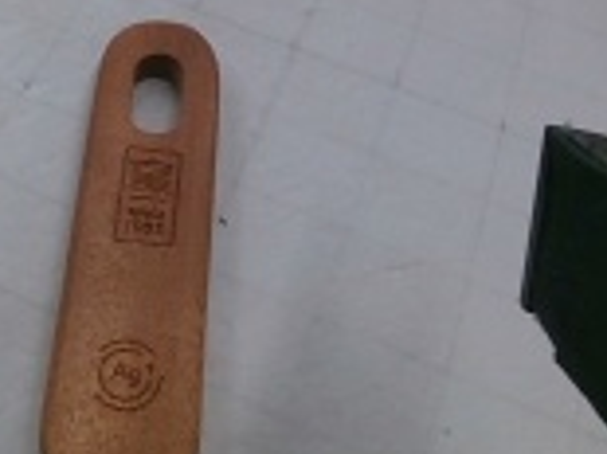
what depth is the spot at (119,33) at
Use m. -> 0.173 meters
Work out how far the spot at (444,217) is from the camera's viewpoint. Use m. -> 0.178 meters
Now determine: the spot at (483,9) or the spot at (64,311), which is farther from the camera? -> the spot at (483,9)
